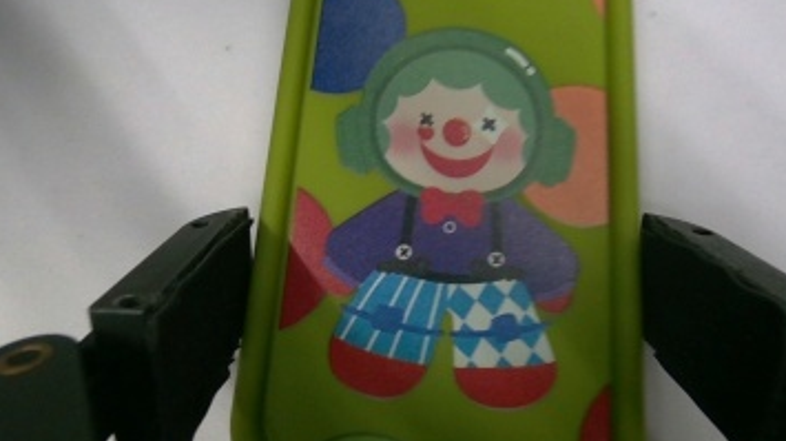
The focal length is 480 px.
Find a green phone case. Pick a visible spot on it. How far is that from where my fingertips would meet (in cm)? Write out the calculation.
Where the fingertips would meet: pixel (432, 227), depth ≈ 11.2 cm
Green phone case: pixel (457, 209), depth ≈ 9.3 cm
Forward = object depth - fingertip depth = 9.3 - 11.2 = -1.9 cm
Right of the fingertips ≈ 0.3 cm
Down from the fingertips ≈ -0.5 cm
Total distance = √(forward² + right² + down²) = √((-1.9)² + 0.3² + (-0.5)²) = 2.0 cm
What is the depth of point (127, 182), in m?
0.110
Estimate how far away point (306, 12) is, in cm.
10.6
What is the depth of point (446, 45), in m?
0.104
